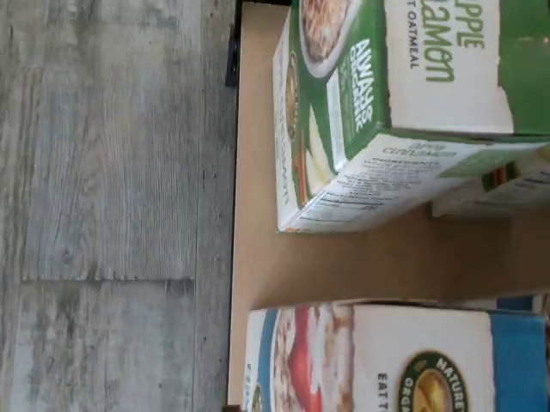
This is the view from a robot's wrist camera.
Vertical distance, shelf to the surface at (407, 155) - 18.2 centimeters
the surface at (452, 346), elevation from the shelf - 20.2 centimeters
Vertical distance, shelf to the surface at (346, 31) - 18.3 centimeters
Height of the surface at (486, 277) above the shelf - 0.0 centimeters
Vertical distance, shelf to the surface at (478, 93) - 20.1 centimeters
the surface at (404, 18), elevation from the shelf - 20.3 centimeters
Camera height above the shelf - 34.8 centimeters
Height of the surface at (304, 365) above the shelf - 16.2 centimeters
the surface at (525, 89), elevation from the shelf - 20.0 centimeters
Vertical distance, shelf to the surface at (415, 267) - 0.0 centimeters
